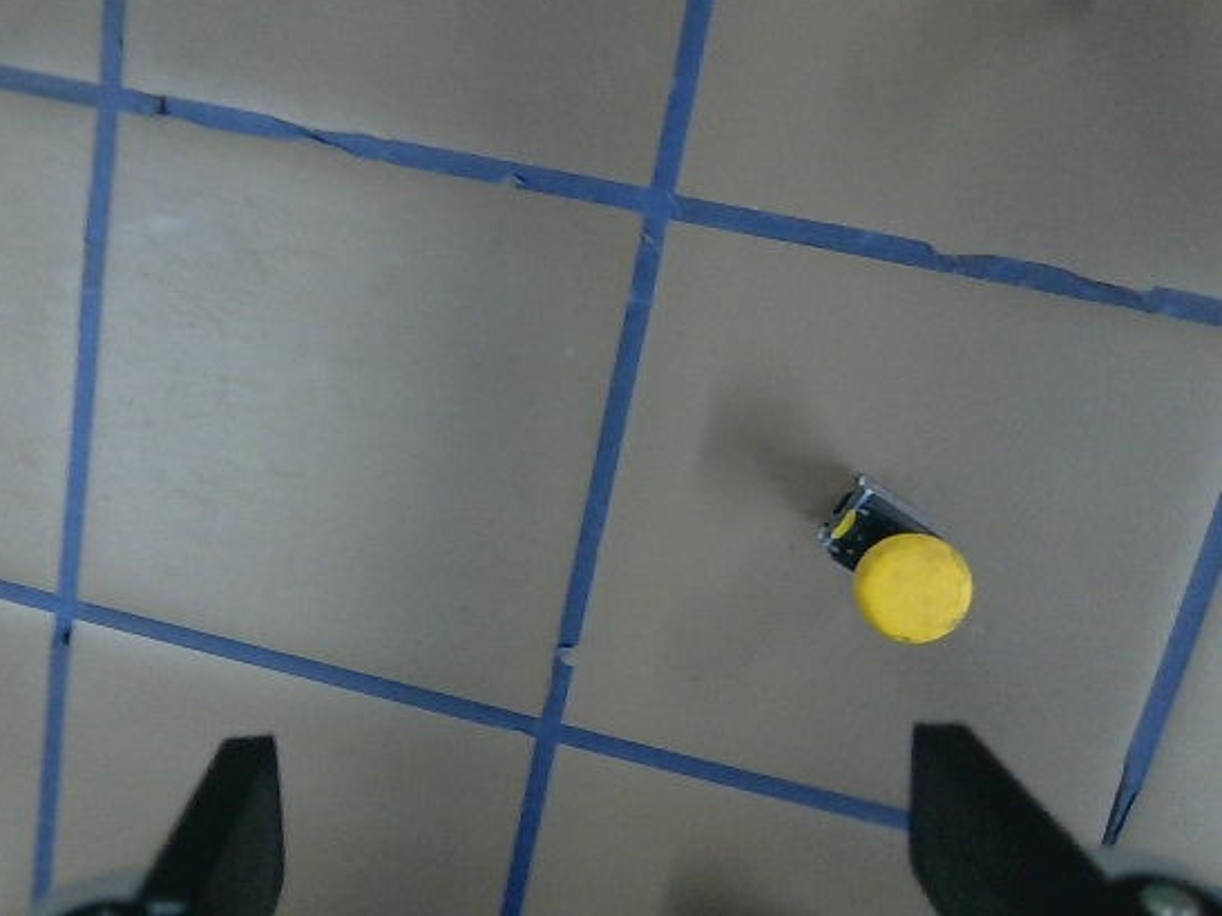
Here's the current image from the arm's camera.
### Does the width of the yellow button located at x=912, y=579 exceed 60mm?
No.

